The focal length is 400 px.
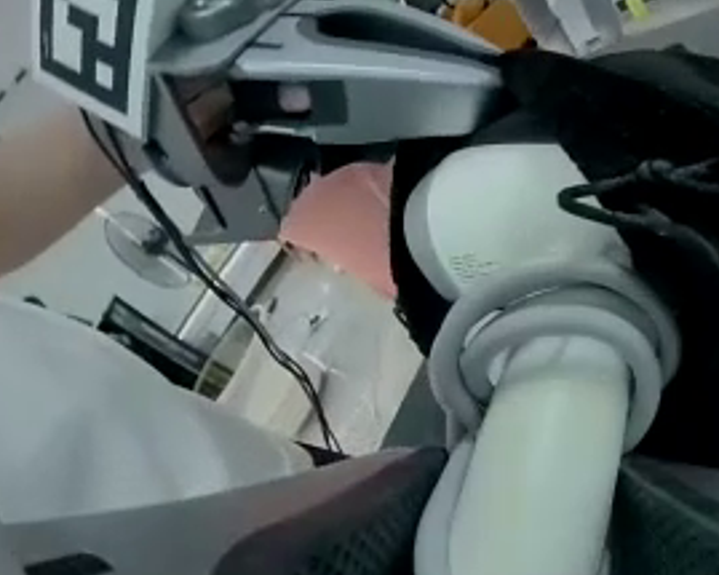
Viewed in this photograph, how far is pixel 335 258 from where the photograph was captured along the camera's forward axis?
1316 millimetres

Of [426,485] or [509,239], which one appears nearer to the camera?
[426,485]

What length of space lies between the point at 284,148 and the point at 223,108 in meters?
0.034

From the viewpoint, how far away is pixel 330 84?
14.2 cm

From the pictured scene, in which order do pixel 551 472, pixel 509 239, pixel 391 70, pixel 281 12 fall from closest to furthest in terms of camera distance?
pixel 551 472, pixel 509 239, pixel 391 70, pixel 281 12

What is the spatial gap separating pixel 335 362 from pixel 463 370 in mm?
2124

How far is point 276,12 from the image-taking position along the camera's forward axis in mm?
163

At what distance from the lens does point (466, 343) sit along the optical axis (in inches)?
3.95

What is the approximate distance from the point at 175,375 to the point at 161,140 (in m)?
3.643

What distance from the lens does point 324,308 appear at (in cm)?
267.7

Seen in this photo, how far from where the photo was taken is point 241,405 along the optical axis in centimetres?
195.1

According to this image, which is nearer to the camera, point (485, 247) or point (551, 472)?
point (551, 472)

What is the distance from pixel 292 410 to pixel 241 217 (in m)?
1.897

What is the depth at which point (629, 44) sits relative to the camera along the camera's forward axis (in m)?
0.313

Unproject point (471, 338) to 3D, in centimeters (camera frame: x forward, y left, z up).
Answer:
(9.9, -2.7, -1.3)

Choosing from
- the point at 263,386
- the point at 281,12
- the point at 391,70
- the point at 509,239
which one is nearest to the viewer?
the point at 509,239

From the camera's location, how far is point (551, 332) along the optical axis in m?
0.087

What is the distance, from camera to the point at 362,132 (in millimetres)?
156

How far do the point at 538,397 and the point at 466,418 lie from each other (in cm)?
2.5

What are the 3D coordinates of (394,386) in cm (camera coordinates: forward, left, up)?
(166.9, -12.7, -40.0)

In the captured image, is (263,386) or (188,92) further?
(263,386)

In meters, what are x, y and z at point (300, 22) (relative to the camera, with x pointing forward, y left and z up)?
(0.161, 0.032, 0.109)

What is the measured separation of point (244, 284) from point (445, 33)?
13.260ft
